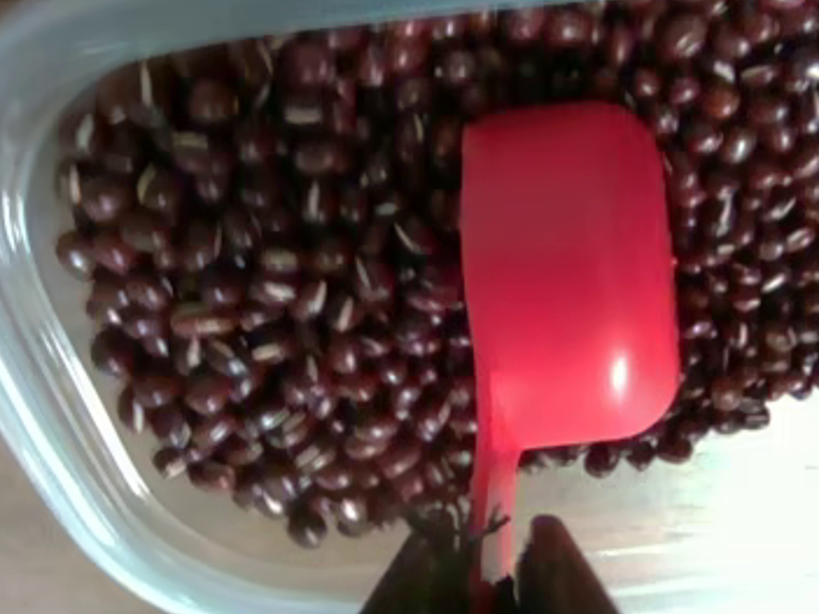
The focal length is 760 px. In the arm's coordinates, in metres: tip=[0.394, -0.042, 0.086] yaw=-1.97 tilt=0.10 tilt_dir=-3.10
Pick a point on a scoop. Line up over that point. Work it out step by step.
Scoop: pixel (565, 246)
Spot straight below the gripper: (493, 428)
Gap right in the picture ≈ 0.010 m
Gap up in the picture ≈ 0.027 m
Picture right, in the arm's axes = (cos(yaw), sin(yaw)) = (cos(-1.97), sin(-1.97)) = (-0.389, -0.921)
Picture up, in the arm's axes = (-sin(yaw), cos(yaw)) = (0.921, -0.389)
Move = gap right · picture right + gap up · picture up = 0.010 · (-0.389, -0.921) + 0.027 · (0.921, -0.389) = (0.021, -0.020) m
Target = tip + move = (0.394, -0.042) + (0.021, -0.020) = (0.415, -0.062) m
Distance to move = √(0.021² + (-0.020)²) = 0.029 m
Lined up to begin with (within 0.02 m)? 0.029 ≥ 0.02, so no
